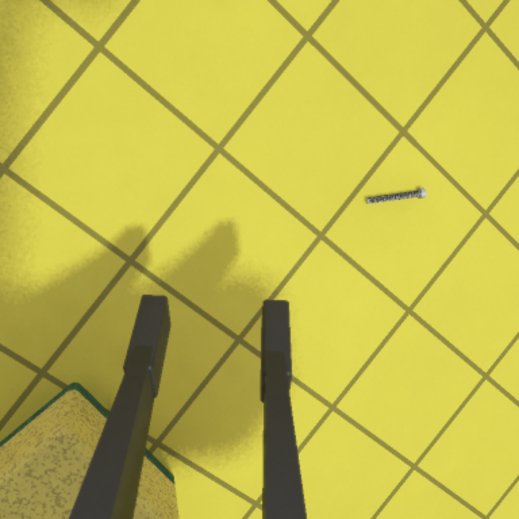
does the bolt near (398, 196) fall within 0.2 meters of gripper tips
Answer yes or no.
Yes
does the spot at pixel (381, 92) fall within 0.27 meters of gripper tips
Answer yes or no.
Yes
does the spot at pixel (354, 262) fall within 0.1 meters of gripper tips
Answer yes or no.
Yes
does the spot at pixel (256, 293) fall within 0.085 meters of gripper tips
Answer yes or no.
Yes
